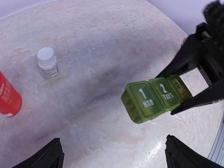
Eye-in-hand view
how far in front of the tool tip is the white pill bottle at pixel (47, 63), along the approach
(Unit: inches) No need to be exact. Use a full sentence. The axial distance from the jaws to the white pill bottle at pixel (47, 63) is 4 inches.
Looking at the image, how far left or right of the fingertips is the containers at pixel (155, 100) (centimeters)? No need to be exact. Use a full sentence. Relative to the jaws, the side-to-side position of the containers at pixel (155, 100) is 4 centimeters to the right.
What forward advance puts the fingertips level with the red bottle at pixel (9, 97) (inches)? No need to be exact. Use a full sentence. For the fingertips to be even with the red bottle at pixel (9, 97), the arm must advance 2 inches.
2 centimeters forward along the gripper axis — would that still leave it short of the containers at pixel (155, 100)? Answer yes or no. yes
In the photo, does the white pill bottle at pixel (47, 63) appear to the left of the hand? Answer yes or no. yes
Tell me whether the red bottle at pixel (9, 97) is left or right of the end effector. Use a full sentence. To grasp the red bottle at pixel (9, 97), the jaws have to slide left.
